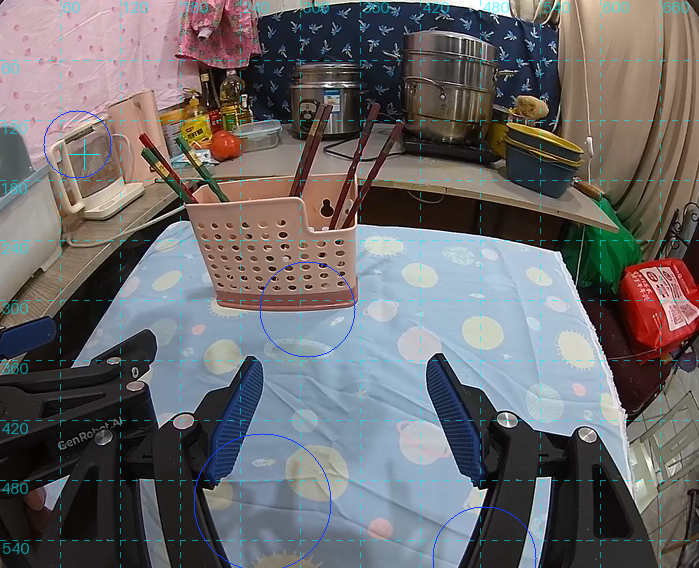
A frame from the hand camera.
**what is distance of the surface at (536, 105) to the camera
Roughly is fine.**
67 centimeters.

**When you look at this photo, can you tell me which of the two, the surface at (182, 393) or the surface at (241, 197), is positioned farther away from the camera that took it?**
The surface at (241, 197).

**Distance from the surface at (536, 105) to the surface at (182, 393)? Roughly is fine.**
109 centimeters.

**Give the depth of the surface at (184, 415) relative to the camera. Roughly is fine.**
7 centimeters.

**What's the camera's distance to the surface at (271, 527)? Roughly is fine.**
17 centimeters.

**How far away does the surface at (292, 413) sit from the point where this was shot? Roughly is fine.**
25 centimeters.

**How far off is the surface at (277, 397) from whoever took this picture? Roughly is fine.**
27 centimeters.

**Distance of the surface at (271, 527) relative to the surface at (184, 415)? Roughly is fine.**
18 centimeters.

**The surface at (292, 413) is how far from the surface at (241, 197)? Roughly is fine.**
25 centimeters.

